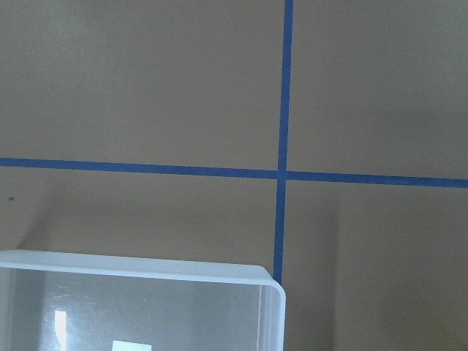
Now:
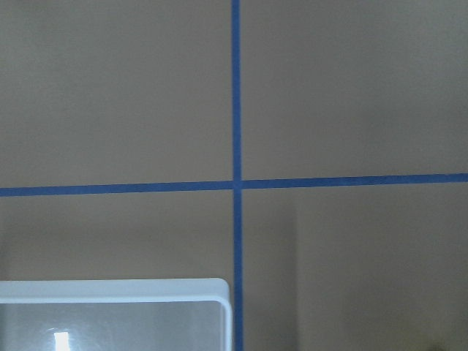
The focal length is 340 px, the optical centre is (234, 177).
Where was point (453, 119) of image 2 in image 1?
out of view
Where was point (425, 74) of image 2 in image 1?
out of view
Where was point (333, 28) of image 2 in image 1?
[426, 31]
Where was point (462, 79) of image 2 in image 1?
out of view
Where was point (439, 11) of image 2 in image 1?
out of view
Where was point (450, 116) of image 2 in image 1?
out of view
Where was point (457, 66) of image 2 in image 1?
out of view
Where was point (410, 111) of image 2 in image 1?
out of view
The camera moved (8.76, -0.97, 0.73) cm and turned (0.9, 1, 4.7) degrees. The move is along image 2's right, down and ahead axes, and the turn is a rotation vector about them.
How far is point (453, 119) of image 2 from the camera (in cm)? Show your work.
Same point in image 1: out of view, so can't triangulate
Estimated depth ~ 38.1 cm
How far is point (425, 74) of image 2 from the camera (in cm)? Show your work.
Same point in image 1: out of view, so can't triangulate
Estimated depth ~ 38.5 cm
